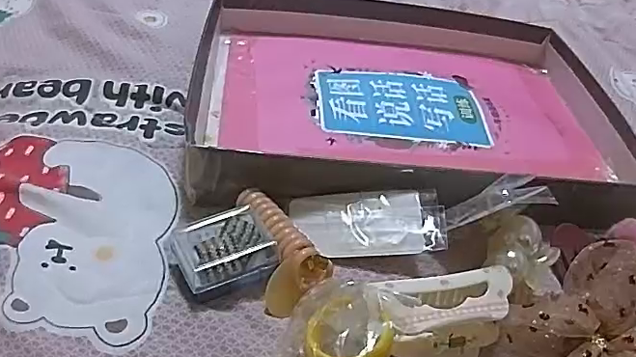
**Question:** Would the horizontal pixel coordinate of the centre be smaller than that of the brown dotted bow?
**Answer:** yes

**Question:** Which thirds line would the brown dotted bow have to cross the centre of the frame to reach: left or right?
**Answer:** left

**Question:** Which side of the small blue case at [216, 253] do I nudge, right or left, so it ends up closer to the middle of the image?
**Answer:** left

